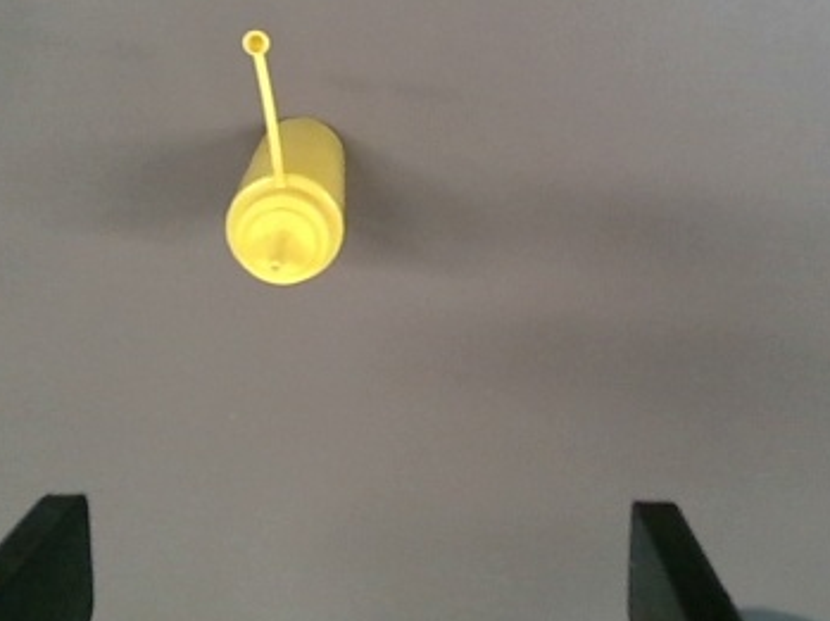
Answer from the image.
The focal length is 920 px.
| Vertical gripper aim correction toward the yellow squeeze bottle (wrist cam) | Up |
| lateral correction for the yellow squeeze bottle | Left |
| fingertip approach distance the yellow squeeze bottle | 20 cm |
